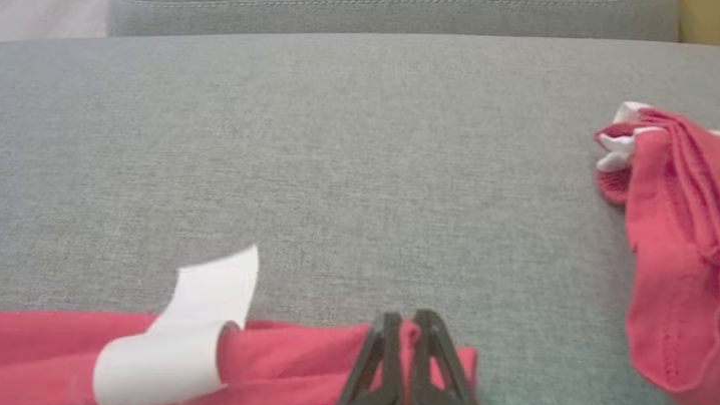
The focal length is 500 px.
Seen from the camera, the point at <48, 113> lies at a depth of 27.4 centimetres.
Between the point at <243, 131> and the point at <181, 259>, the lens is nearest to the point at <181, 259>.
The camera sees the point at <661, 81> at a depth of 27.6 centimetres.
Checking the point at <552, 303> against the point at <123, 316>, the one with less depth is the point at <123, 316>.
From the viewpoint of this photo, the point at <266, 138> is 24.3 centimetres away.
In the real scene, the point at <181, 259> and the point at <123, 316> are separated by 4.9 centimetres, point to point.
